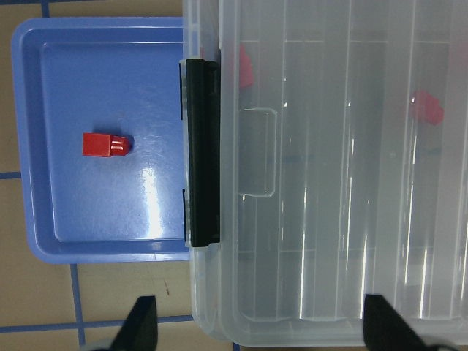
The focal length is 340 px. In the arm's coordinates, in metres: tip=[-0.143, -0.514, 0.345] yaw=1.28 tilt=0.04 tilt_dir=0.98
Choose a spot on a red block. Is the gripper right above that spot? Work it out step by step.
Red block: at (104, 145)
Going straight down, the gripper lands at: (236, 189)
Offset right in the picture ≈ -0.176 m
Offset up in the picture ≈ 0.066 m
Picture right, in the arm's axes = (cos(yaw), sin(yaw)) = (cos(1.28), sin(1.28)) = (0.287, 0.958)
Picture up, in the arm's axes = (-sin(yaw), cos(yaw)) = (-0.958, 0.287)
Move = offset right × picture right + offset up × picture up = -0.176 × (0.287, 0.958) + 0.066 × (-0.958, 0.287) = (-0.114, -0.150) m
New position = tip + move = (-0.143, -0.514) + (-0.114, -0.150) = (-0.257, -0.664) m
Distance to move = √((-0.114)² + (-0.150)²) = 0.188 m
Lined up (within 0.02 m)? 0.188 ≥ 0.02, so no
